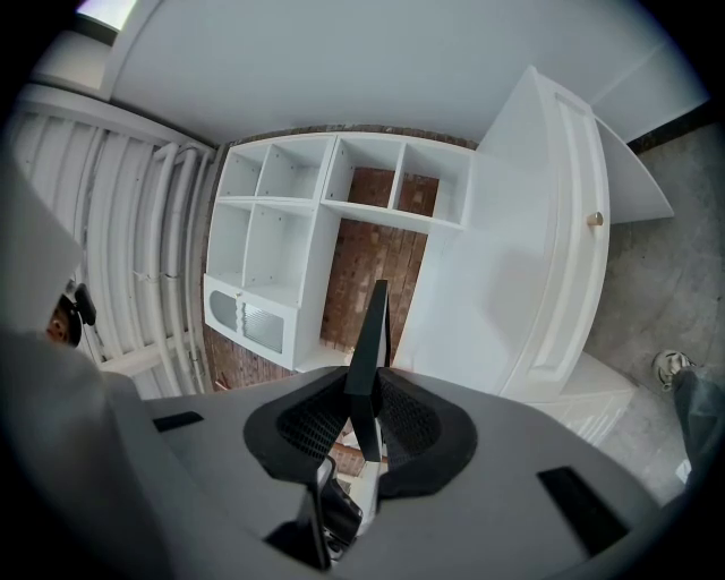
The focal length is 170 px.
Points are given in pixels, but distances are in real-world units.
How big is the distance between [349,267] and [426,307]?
456mm

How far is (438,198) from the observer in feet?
2.342

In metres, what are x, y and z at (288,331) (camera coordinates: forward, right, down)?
(0.679, -0.318, 0.193)

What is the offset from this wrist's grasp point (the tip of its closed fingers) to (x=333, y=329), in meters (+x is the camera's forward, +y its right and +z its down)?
(0.906, -0.173, 0.209)

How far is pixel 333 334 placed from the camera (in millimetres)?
1018

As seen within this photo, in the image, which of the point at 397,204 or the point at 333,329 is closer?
the point at 397,204

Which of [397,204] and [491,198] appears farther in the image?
[397,204]

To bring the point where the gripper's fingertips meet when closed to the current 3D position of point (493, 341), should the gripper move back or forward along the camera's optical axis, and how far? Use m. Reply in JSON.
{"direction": "forward", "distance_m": 0.153}

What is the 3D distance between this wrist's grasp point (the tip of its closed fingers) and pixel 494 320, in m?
0.303

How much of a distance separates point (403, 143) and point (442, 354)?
28.49 inches

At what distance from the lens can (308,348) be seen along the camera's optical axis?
841 mm

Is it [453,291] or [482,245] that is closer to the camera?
[482,245]

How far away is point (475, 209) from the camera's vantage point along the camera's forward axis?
441mm

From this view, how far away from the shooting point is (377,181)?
0.827m

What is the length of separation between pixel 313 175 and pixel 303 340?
0.868 m

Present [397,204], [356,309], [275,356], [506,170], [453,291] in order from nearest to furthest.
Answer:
[506,170], [453,291], [397,204], [275,356], [356,309]

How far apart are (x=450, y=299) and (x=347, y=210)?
49.9 centimetres

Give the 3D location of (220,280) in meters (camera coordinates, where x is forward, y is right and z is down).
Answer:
(0.751, -0.754, -0.030)

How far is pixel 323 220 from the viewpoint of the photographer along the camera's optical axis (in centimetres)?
66.5

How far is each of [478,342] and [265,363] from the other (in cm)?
141.8

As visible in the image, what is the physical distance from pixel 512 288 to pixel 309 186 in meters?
0.980

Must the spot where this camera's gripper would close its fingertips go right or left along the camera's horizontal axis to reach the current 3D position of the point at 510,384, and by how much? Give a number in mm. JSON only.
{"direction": "right", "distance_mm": 233}

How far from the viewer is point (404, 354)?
2.782 ft

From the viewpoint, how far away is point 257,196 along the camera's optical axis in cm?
64.7

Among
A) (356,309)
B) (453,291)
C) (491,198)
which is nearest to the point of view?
(491,198)

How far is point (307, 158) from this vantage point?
72.5cm

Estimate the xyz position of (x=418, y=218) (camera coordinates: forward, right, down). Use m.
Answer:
(0.532, 0.183, -0.226)
